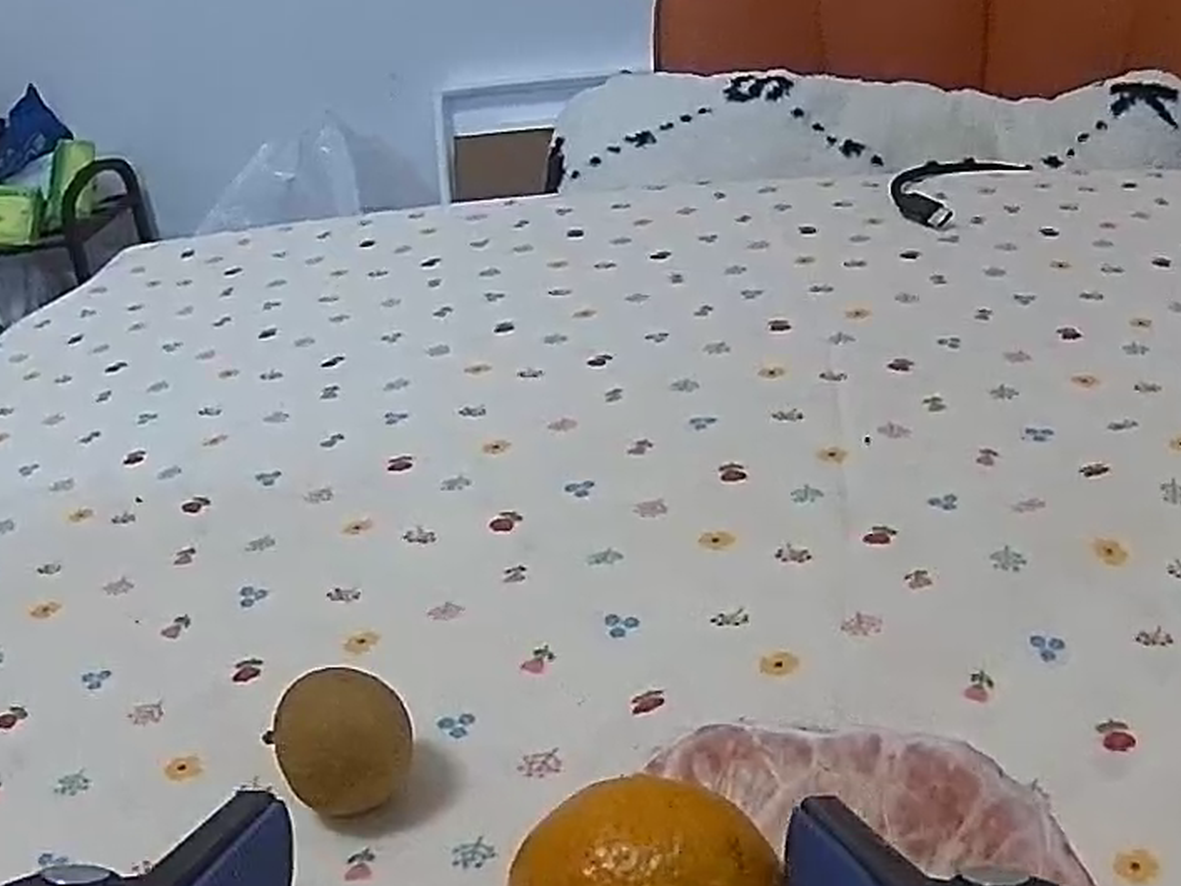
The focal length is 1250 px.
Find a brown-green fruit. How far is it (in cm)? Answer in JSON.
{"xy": [346, 741], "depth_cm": 21.5}
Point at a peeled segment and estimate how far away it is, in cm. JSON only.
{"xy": [938, 801], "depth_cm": 17.8}
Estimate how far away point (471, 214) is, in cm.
51.6
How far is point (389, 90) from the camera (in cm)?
173.4
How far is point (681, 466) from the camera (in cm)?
31.4
